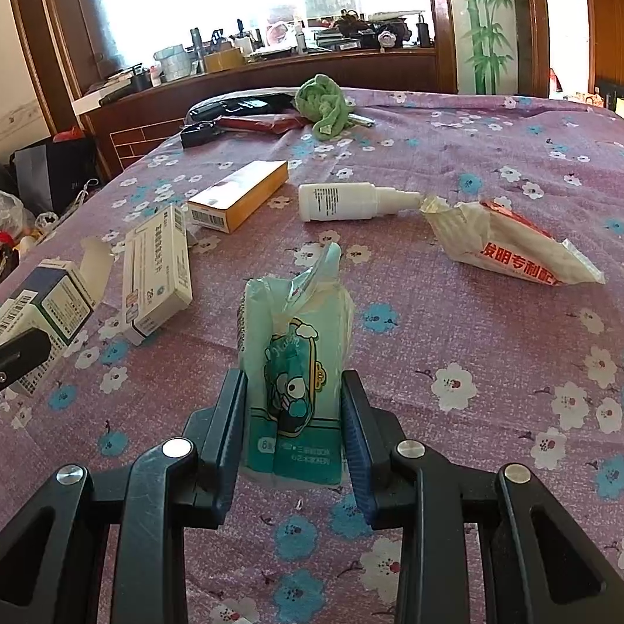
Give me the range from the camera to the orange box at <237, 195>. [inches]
11.9 in, roughly.

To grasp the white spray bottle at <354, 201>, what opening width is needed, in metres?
0.030 m, roughly.

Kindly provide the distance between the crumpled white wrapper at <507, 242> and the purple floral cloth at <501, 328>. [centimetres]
I get 5.4 cm.

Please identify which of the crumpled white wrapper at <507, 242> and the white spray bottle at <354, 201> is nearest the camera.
Closer: the crumpled white wrapper

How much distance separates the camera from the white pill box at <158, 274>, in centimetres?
Close to 22.3 cm.

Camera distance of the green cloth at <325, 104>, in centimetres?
47.0 cm, roughly.

